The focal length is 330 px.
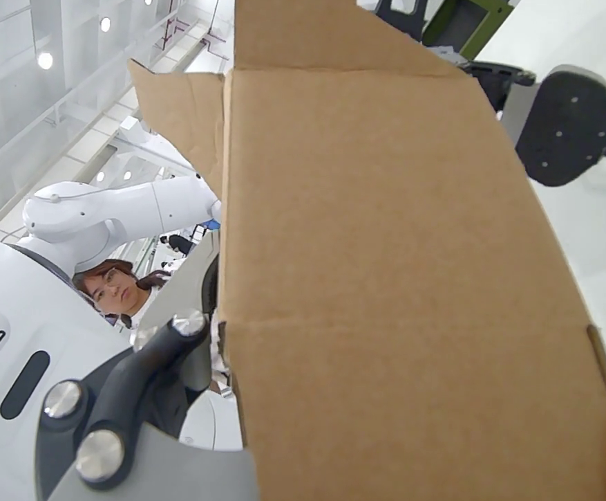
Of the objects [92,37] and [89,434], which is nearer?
[89,434]

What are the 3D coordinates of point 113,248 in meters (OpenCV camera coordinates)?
(-0.312, -0.004, 0.501)

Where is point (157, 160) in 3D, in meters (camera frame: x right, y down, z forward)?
(-2.486, -1.578, 5.260)

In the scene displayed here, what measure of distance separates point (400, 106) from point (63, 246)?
50.1cm

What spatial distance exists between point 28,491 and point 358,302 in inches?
17.05

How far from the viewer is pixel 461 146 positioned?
9.4cm

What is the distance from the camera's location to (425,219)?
0.266ft

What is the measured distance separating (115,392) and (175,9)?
7.71 metres

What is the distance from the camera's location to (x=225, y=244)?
0.07m

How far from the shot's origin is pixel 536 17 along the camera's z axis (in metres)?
0.38

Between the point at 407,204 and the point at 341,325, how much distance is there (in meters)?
0.04

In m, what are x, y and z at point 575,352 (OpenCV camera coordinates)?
(0.054, 0.020, 0.072)

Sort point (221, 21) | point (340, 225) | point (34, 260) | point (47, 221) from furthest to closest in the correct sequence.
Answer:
point (221, 21), point (47, 221), point (34, 260), point (340, 225)

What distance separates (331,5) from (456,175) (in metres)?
0.07

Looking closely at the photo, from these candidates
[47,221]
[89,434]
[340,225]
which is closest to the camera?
[89,434]

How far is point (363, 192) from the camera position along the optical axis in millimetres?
81

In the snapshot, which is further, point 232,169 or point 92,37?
point 92,37

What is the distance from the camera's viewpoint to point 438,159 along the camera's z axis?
0.298 feet

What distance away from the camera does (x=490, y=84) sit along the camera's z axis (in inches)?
7.36

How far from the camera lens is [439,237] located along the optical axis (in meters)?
0.08

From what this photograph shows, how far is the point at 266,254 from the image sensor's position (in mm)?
69

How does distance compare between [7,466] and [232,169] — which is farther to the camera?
[7,466]

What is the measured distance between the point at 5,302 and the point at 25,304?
0.02m
